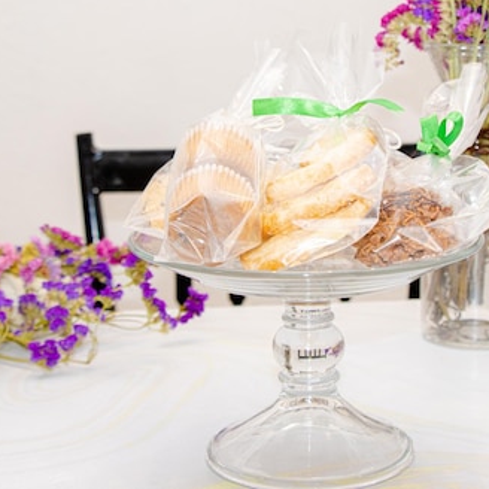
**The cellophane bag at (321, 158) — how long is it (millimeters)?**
About 184 mm

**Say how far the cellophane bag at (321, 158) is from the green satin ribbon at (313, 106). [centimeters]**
About 5.2 cm

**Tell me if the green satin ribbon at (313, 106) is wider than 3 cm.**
No

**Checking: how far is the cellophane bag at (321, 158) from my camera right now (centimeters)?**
About 116.9 cm

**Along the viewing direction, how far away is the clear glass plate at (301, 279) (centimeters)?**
About 107.8 cm

